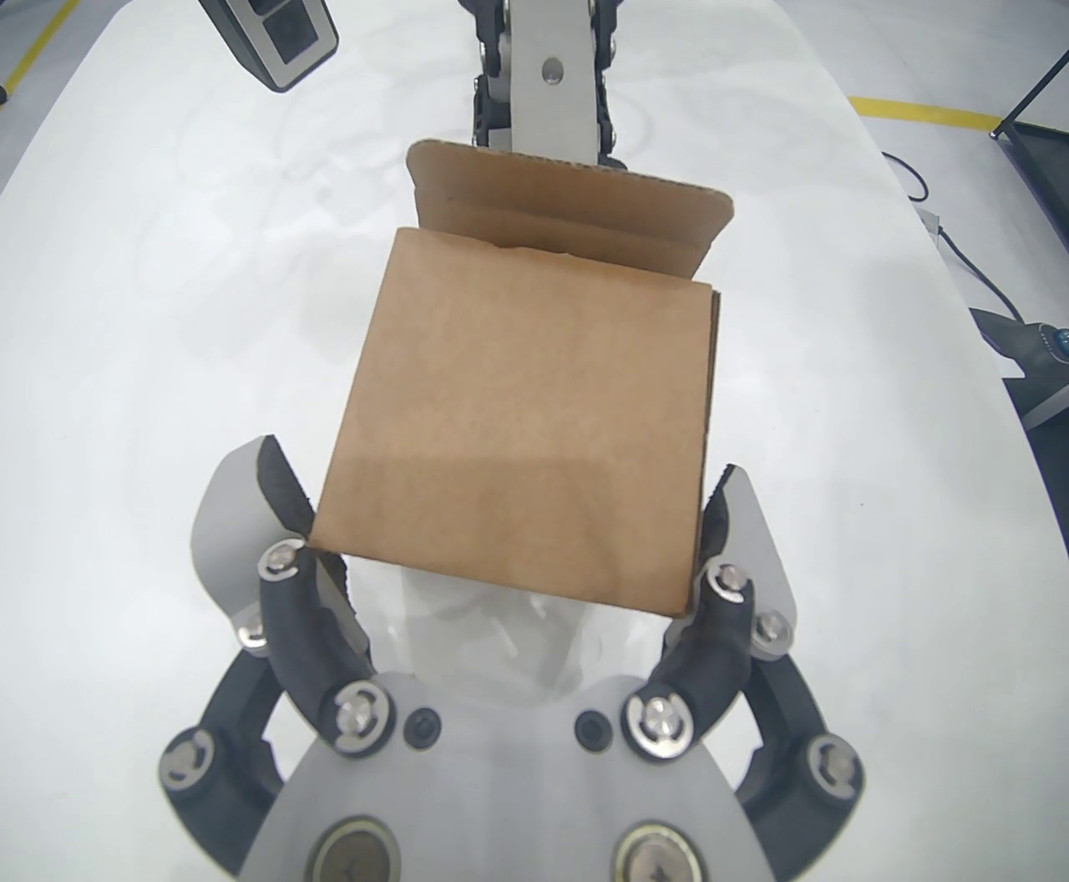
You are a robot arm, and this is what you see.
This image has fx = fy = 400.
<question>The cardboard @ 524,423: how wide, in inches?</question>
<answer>My estimate is 3.4 in.</answer>
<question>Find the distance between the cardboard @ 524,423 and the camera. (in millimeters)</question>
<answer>92 mm.</answer>
